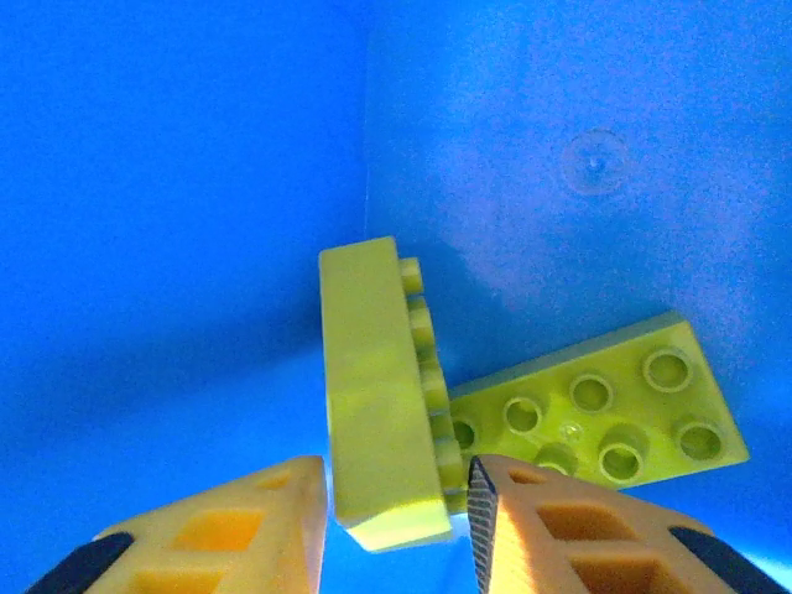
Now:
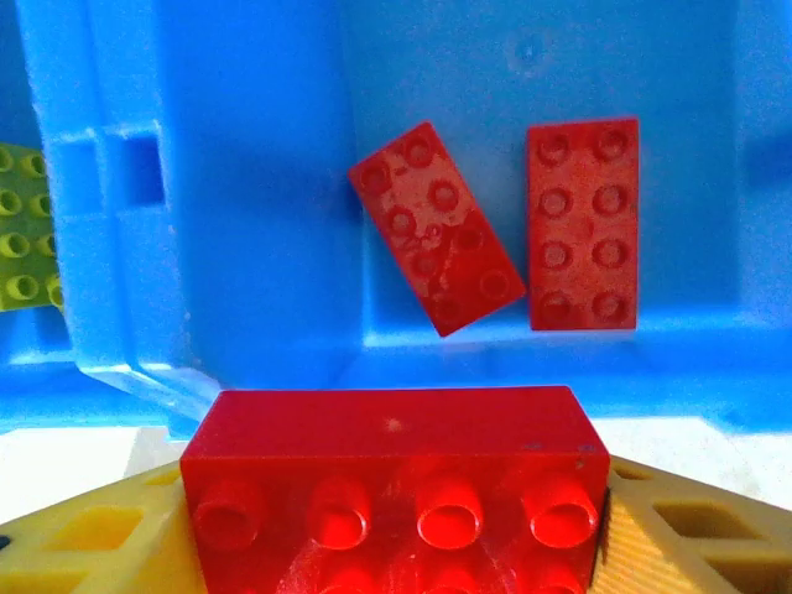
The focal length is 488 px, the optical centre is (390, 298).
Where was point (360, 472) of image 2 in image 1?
moved
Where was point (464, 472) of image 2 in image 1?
moved
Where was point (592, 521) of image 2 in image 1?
on the gripper
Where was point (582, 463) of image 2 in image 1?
on the gripper
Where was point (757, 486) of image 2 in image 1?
out of view
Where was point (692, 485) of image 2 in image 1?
on the gripper
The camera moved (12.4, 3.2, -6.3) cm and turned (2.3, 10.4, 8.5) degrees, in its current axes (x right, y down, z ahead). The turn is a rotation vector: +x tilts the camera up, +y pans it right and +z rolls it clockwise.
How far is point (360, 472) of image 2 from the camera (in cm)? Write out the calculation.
Match in image 1: it moved, so can't triangulate
Estimated depth ≈ 6.8 cm
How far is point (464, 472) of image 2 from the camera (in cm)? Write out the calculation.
Match in image 1: it moved, so can't triangulate
Estimated depth ≈ 6.7 cm
